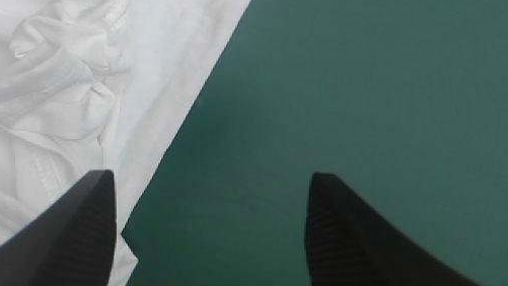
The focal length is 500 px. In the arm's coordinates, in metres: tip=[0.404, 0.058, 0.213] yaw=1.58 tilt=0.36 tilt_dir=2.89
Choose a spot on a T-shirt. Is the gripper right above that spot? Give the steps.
T-shirt: at (35, 7)
Spot straight below the gripper: (183, 135)
Offset right in the image ≈ -0.071 m
Offset up in the image ≈ 0.062 m
Image right, in the arm's axes = (cos(yaw), sin(yaw)) = (cos(1.58), sin(1.58)) = (-0.009, 1.000)
Image up, in the arm's axes = (-sin(yaw), cos(yaw)) = (-1.000, -0.009)
Move = offset right × image right + offset up × image up = -0.071 × (-0.009, 1.000) + 0.062 × (-1.000, -0.009) = (-0.061, -0.072) m
Goal = tip + move = (0.404, 0.058) + (-0.061, -0.072) = (0.343, -0.014) m
Distance to move = √((-0.061)² + (-0.072)²) = 0.094 m
Lined up (within 0.02 m)? 0.094 ≥ 0.02, so no
